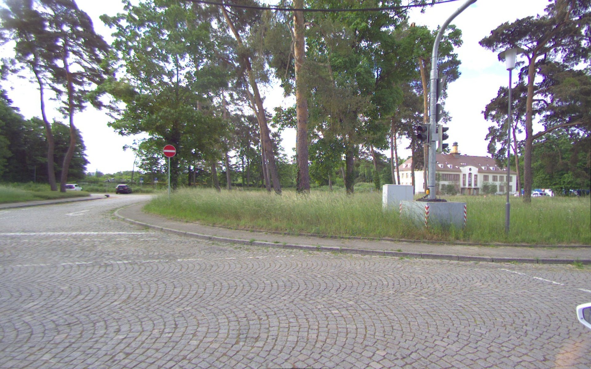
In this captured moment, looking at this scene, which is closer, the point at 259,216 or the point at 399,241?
the point at 399,241

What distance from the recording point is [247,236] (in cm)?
917

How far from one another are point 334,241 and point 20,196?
85.1ft

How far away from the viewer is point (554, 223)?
30.1 ft

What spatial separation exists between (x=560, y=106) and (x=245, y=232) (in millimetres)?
22409

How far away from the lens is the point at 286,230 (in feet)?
32.0

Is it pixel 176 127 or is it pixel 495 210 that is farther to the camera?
pixel 176 127

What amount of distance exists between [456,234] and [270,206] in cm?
602

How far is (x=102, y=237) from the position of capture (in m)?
8.60

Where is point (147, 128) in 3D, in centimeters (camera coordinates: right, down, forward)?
(-926, -341, 1865)

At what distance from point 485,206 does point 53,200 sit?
94.5 ft

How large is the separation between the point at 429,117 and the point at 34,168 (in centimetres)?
9253

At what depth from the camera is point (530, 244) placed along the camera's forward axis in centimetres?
835

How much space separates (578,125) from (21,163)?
9848 cm

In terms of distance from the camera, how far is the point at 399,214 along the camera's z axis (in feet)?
31.2

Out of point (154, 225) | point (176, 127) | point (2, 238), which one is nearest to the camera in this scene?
point (2, 238)

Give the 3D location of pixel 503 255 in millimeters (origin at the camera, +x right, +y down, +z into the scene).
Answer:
(4838, 1563, 7117)

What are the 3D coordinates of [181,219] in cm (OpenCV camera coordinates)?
(-477, 130, 1241)

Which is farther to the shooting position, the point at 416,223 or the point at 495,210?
the point at 495,210

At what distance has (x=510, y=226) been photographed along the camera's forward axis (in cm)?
894

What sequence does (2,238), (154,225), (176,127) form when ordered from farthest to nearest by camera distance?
(176,127), (154,225), (2,238)

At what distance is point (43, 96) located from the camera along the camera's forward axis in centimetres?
3550

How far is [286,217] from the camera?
413 inches
